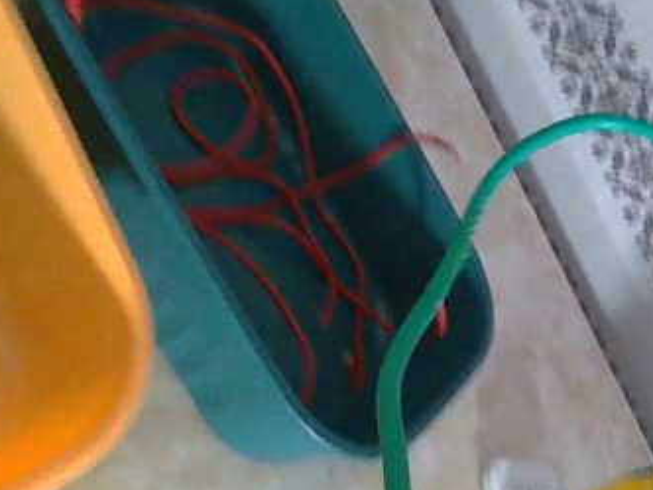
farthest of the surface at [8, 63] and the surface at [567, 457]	the surface at [567, 457]
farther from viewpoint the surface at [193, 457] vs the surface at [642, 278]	the surface at [642, 278]
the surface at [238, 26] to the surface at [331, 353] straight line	173 mm
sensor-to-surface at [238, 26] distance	407 mm
